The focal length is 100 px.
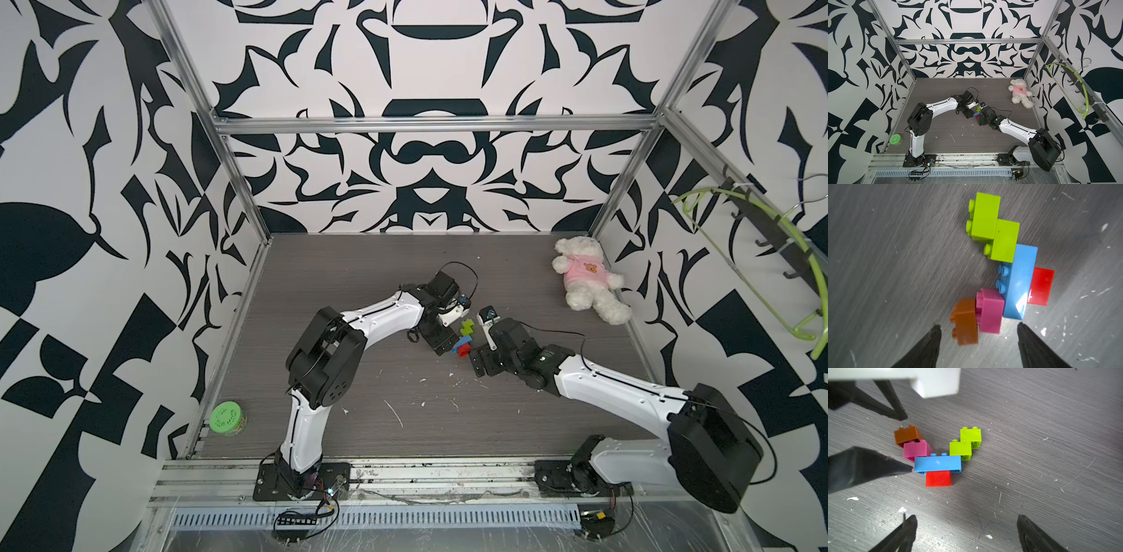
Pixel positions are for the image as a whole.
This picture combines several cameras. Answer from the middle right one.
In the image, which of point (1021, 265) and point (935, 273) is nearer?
point (1021, 265)

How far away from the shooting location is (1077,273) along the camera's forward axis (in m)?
0.123

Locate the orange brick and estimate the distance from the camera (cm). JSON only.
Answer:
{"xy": [965, 322], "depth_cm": 9.0}

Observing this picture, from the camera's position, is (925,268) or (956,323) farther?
(925,268)

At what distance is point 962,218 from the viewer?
111 millimetres

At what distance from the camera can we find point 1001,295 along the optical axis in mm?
103

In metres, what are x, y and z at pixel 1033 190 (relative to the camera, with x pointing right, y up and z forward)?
(0.060, 0.083, 0.110)

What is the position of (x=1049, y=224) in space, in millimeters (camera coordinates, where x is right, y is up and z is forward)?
(80, 51, 115)

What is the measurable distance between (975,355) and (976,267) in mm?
104

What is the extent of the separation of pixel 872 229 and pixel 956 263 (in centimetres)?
9.3

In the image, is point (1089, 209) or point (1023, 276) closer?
point (1023, 276)

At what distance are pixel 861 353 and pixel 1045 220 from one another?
259mm

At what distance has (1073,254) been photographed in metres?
0.120

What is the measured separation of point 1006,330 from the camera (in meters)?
0.128

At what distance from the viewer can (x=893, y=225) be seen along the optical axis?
0.357 ft

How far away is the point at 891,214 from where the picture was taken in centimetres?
10.7

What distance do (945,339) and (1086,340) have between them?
181 millimetres

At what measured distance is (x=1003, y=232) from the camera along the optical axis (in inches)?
3.32
